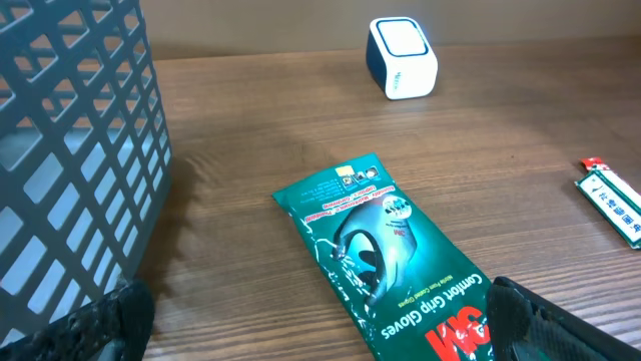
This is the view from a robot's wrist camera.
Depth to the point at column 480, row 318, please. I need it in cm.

The point at column 480, row 318 sits about 27 centimetres away.

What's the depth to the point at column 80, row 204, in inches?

The camera is 8 inches from the point at column 80, row 204.

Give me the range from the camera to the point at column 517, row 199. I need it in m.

Its depth is about 0.39 metres.

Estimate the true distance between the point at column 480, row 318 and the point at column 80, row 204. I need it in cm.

Somewhere around 31 centimetres.

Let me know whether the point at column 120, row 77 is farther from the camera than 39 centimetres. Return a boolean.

False

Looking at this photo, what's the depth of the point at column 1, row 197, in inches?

Estimated at 5 inches.

